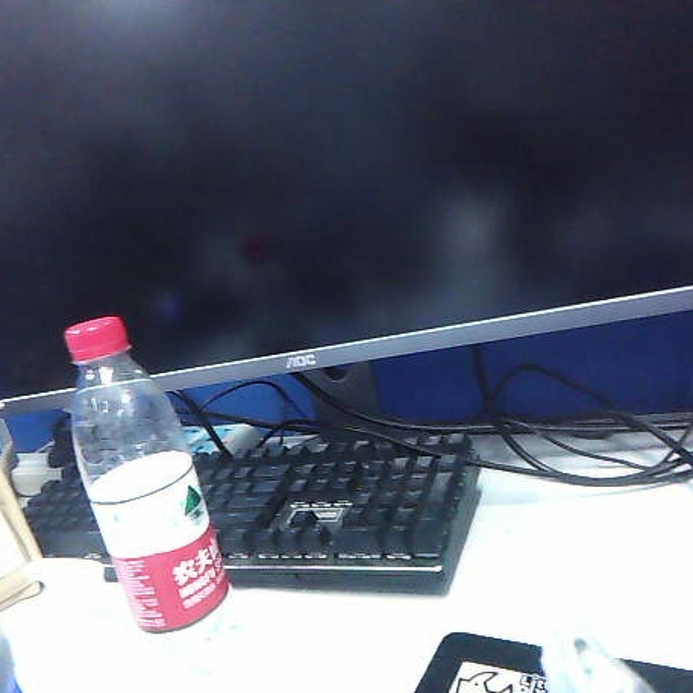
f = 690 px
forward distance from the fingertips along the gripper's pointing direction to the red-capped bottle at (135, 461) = 24 cm
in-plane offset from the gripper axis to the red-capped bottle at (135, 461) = Left by 11 cm and down by 17 cm
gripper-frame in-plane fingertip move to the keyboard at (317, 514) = Left by 1 cm and down by 28 cm
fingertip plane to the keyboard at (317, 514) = 32 cm
